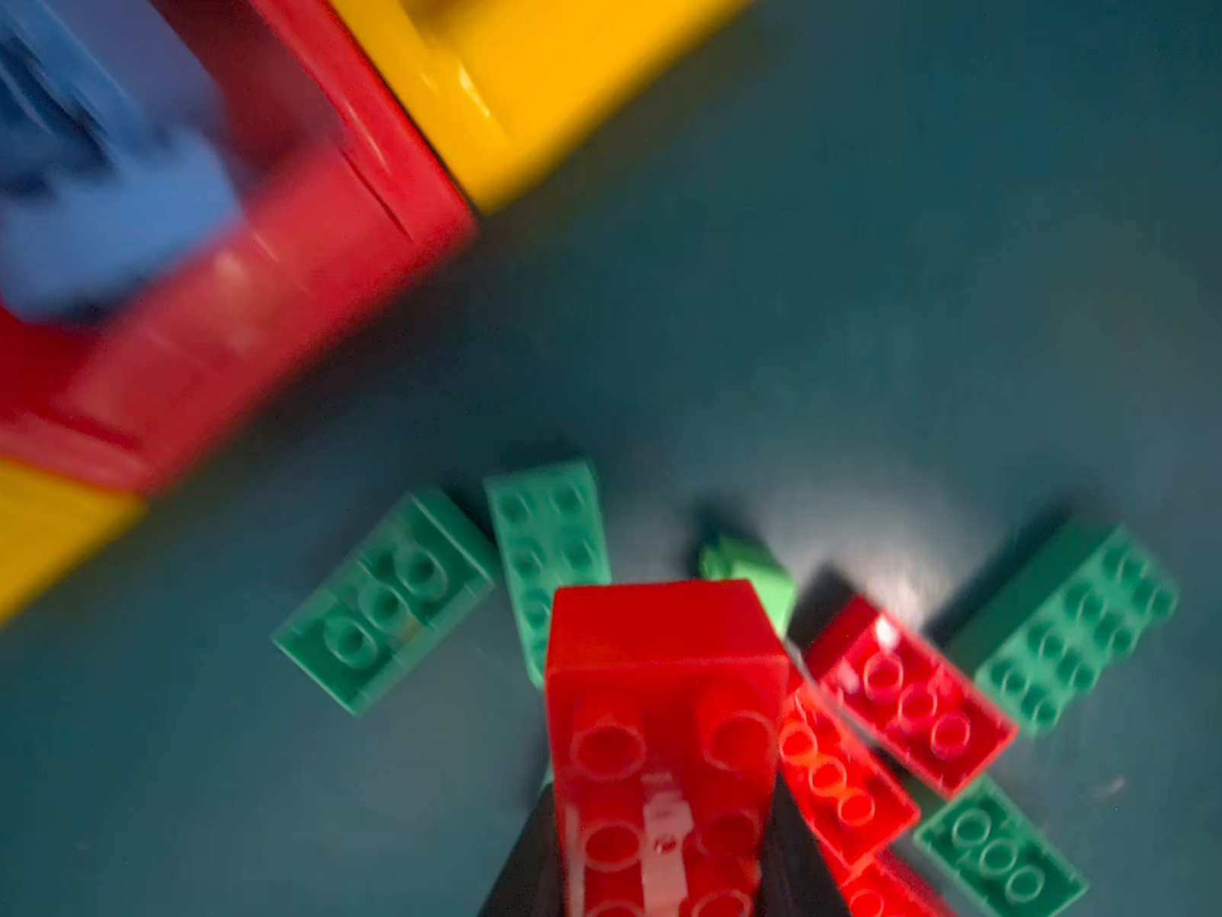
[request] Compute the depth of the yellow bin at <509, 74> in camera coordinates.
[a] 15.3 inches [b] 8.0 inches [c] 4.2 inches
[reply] c
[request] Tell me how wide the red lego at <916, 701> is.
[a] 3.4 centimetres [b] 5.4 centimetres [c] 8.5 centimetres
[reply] a
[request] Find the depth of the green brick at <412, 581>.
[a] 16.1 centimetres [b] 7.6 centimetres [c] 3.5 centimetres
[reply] a
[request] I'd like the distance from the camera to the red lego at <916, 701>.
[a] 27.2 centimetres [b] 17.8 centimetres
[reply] b
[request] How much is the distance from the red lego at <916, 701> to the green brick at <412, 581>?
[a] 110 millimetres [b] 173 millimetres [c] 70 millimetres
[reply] b
